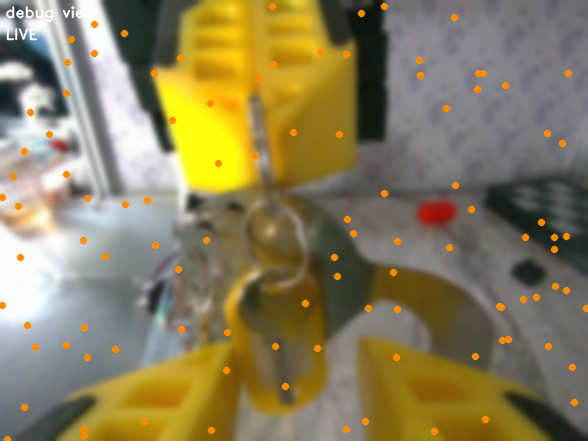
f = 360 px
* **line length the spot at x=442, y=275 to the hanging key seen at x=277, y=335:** 503 mm.
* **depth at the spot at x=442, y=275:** 534 mm.
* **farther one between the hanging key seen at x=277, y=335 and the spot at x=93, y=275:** The spot at x=93, y=275.
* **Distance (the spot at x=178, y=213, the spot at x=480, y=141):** 639 mm.
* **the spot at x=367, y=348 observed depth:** 83 mm.
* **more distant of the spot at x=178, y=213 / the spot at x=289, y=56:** The spot at x=178, y=213.
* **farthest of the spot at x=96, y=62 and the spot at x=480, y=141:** The spot at x=480, y=141.
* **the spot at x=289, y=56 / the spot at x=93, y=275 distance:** 530 mm.
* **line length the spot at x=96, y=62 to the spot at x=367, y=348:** 709 mm.
